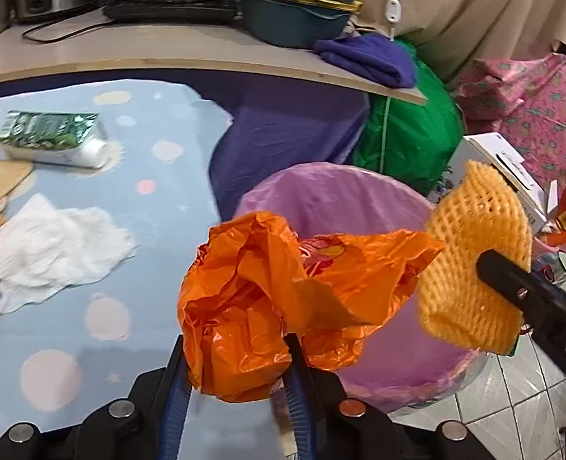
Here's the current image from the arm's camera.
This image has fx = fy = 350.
Which object lies further away from the lens, the point at x=218, y=270 or the blue spotted tablecloth at x=101, y=350?
=> The blue spotted tablecloth at x=101, y=350.
What's the depth of the milk carton at x=51, y=137 in this frame, in millimetres? Roughly is fine. Don't use digits.
=> Two hundred seventy-eight millimetres.
distance camera the crumpled orange plastic bag at x=252, y=305
Report lengths in millimetres. Roughly is fine. Don't use digits.
=> One hundred two millimetres.
If I drew a straight line from the blue spotted tablecloth at x=101, y=350 to the purple-lined bin at x=347, y=204, how long would it be, in millimetres? Roughly is fine. Don't use digits.
=> Two hundred ninety-one millimetres.
which is deeper the point at x=402, y=198 or the tissue at x=56, y=249
=> The point at x=402, y=198.
